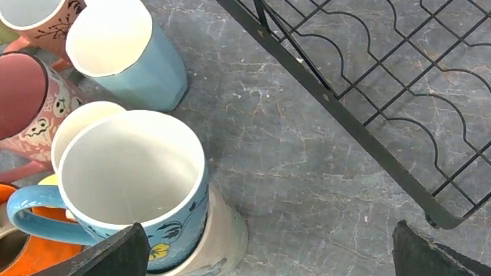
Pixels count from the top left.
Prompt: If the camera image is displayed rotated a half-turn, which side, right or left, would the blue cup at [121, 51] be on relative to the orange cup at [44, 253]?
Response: Left

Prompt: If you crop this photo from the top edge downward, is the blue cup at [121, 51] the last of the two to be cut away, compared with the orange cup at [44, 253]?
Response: No

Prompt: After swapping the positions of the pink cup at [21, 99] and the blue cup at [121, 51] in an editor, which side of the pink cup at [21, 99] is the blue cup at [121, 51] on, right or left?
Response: Left

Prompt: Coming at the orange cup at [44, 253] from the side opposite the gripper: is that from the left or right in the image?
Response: Left

